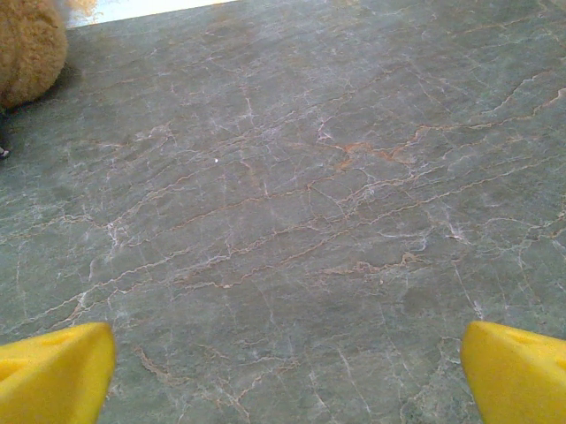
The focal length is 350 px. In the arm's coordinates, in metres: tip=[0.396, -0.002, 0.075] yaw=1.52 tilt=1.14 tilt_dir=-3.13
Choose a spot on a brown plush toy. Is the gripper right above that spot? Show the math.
Brown plush toy: pixel (26, 44)
Spot straight below the gripper: (307, 387)
Gap right in the image ≈ -0.198 m
Gap up in the image ≈ 0.228 m
Image right, in the arm's axes = (cos(yaw), sin(yaw)) = (cos(1.52), sin(1.52)) = (0.051, 0.999)
Image up, in the arm's axes = (-sin(yaw), cos(yaw)) = (-0.999, 0.051)
Move = gap right × image right + gap up × image up = -0.198 × (0.051, 0.999) + 0.228 × (-0.999, 0.051) = (-0.238, -0.186) m
New position = tip + move = (0.396, -0.002) + (-0.238, -0.186) = (0.158, -0.188) m
Distance to move = √((-0.238)² + (-0.186)²) = 0.302 m
Lined up (within 0.02 m)? 0.302 ≥ 0.02, so no
